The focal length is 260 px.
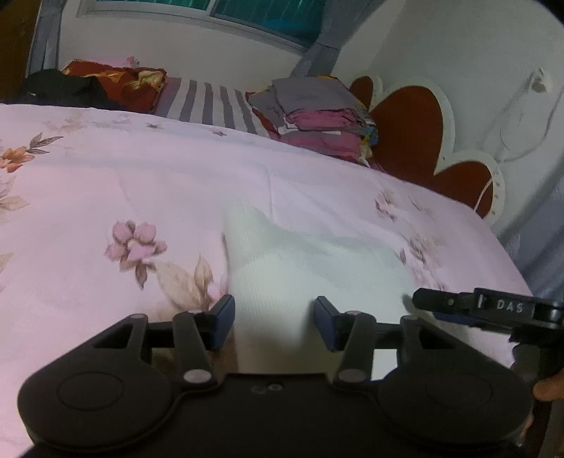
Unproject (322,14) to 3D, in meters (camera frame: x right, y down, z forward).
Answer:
(0.336, -1.559, 1.317)

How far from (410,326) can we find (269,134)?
3.920ft

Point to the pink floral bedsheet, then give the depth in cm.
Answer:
[106,183], 21.9 cm

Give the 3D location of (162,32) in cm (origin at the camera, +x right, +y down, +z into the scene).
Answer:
(-69.8, -127.7, 115.2)

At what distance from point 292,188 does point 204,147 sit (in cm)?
13.1

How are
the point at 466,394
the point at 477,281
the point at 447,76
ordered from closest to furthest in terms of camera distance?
the point at 466,394 < the point at 477,281 < the point at 447,76

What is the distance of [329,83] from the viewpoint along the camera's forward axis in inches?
54.73

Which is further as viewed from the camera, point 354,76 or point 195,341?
point 354,76

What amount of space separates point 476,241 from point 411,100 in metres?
1.01

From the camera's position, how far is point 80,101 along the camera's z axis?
0.63 meters

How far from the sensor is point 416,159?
3.825 ft

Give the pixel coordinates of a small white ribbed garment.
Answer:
(282, 268)

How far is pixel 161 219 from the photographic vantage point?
0.22 meters

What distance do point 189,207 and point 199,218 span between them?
1.7 cm

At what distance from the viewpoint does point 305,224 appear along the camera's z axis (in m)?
0.30

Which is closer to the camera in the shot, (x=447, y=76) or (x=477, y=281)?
(x=477, y=281)

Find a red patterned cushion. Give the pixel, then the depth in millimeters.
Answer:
[123,83], 824 millimeters

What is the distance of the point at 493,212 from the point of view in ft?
2.60

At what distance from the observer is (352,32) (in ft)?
4.48

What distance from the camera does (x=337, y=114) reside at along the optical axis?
3.982 ft

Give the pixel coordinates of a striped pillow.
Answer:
(212, 102)
